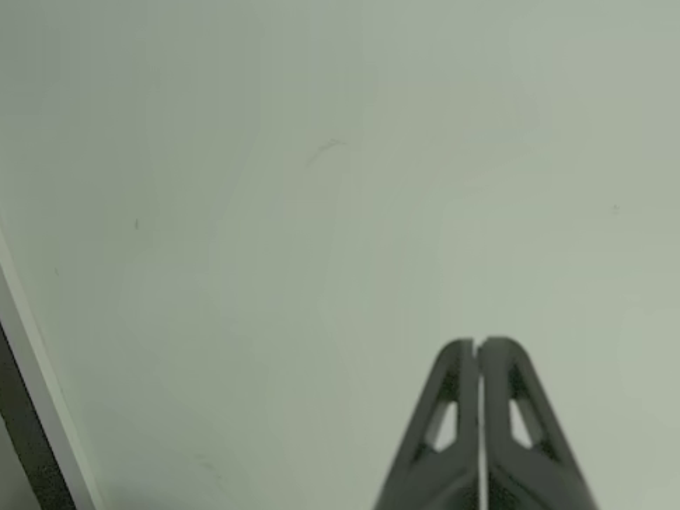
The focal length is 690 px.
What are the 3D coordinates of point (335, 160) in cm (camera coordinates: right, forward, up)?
(0.0, 58.9, 7.9)

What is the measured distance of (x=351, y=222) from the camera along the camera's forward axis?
611 mm

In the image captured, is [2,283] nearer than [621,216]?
No

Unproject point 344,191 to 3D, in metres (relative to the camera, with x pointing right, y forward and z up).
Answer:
(0.007, 0.599, 0.055)

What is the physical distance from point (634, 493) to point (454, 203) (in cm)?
39.1

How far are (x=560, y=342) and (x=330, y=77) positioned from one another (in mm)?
315

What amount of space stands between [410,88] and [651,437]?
1.396ft

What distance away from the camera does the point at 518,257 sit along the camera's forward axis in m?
0.594

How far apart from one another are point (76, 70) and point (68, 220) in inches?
5.45

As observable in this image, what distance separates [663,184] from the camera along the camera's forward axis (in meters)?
0.538

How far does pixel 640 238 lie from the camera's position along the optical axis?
563 millimetres

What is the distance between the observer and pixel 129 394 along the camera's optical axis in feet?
2.465

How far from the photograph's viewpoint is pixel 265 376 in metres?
0.706

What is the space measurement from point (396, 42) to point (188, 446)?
0.484m

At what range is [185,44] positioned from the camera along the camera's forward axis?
572mm

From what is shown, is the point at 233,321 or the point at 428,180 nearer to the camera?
the point at 428,180

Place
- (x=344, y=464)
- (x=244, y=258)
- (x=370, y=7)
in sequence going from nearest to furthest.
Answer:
(x=370, y=7)
(x=244, y=258)
(x=344, y=464)

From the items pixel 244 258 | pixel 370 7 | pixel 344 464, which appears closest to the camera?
pixel 370 7

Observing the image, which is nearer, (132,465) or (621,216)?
(621,216)

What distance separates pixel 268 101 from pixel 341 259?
0.489 feet

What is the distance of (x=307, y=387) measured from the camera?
70.3 cm

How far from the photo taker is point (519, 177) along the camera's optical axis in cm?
56.2

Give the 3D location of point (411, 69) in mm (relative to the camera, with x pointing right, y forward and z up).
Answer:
(58, 542, 145)
